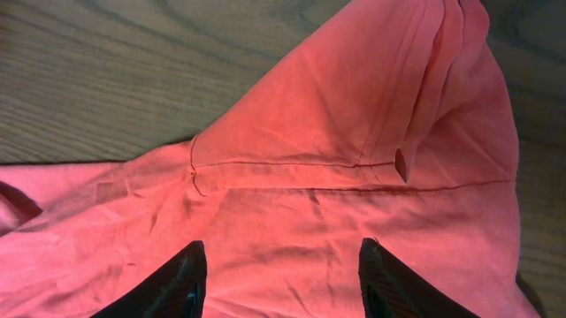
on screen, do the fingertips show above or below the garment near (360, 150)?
below
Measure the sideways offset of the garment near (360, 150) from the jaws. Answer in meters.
right by 0.047 meters
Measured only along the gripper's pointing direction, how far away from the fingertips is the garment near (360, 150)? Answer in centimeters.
8.4 centimeters
